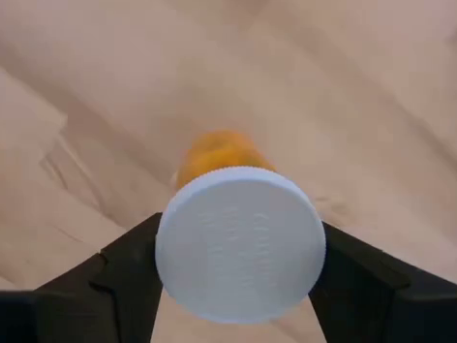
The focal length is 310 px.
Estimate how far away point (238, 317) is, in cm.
8.3
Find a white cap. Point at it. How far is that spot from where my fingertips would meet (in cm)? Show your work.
Where the fingertips would meet: pixel (235, 224), depth ≈ 10.9 cm
White cap: pixel (240, 240), depth ≈ 7.7 cm
Forward = object depth - fingertip depth = 7.7 - 10.9 = -3.2 cm
Right of the fingertips ≈ -0.2 cm
Down from the fingertips ≈ -0.1 cm
Total distance = √(forward² + right² + down²) = √((-3.2)² + (-0.2)² + (-0.1)²) = 3.2 cm
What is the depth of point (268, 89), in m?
0.201
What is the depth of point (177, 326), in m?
0.250
